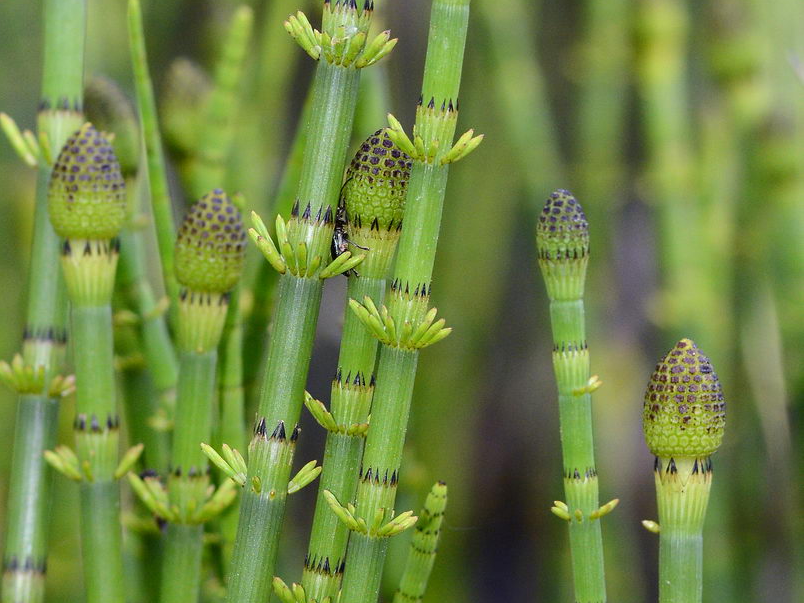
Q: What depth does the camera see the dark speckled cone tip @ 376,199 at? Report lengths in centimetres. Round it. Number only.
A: 21
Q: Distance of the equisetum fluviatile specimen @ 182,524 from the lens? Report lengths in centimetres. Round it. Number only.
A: 23
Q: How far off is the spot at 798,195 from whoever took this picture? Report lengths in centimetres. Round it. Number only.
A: 32
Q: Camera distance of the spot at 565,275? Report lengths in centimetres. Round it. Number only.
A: 22
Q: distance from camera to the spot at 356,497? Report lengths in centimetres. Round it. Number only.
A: 21
